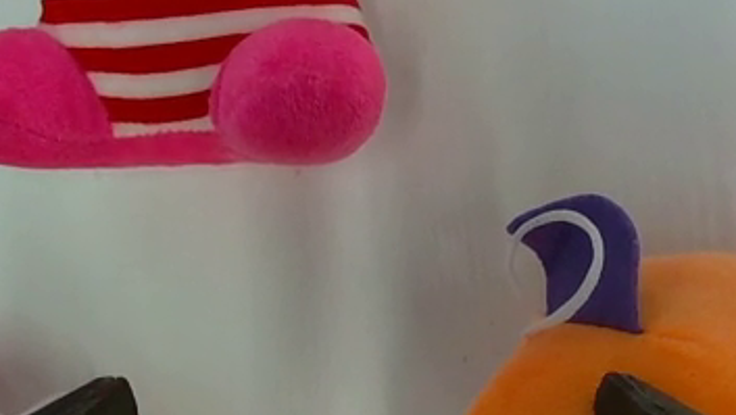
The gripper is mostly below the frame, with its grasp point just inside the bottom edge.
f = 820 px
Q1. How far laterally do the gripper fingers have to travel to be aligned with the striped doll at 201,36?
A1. left: 1.6 in

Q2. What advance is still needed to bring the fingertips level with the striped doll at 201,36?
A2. about 3.6 in

